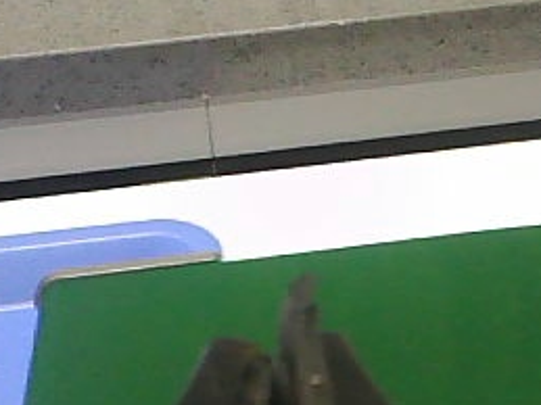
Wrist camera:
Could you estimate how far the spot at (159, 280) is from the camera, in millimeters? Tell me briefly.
Estimated at 431 mm.
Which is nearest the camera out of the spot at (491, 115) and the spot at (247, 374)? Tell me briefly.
It looks like the spot at (247, 374) is nearer.
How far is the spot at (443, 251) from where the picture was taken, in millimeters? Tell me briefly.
Depth: 434 mm.
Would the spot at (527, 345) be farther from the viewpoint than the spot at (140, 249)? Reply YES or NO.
NO
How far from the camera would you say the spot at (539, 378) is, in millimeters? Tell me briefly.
The camera is 372 mm from the spot at (539, 378).
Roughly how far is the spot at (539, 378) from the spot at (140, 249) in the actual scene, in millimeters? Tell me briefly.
approx 222 mm
